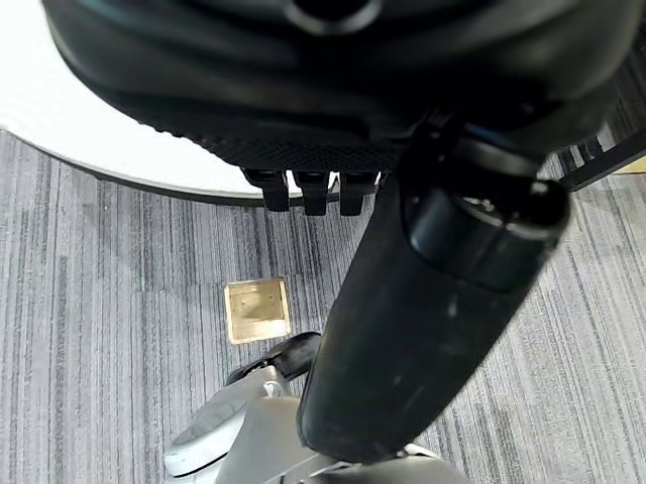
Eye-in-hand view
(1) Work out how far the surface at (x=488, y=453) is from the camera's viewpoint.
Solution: Close to 61.3 centimeters.
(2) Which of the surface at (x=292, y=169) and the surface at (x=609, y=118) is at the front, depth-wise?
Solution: The surface at (x=292, y=169) is closest.
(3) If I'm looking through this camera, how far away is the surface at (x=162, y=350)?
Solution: The depth is 57.4 centimeters.
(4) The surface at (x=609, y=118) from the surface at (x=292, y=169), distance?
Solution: roughly 116.8 centimeters
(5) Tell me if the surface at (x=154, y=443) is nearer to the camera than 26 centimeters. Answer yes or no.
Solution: No.
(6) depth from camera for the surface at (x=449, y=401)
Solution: About 6.7 centimeters.
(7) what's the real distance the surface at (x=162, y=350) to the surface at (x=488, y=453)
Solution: I'd say 66.0 centimeters.
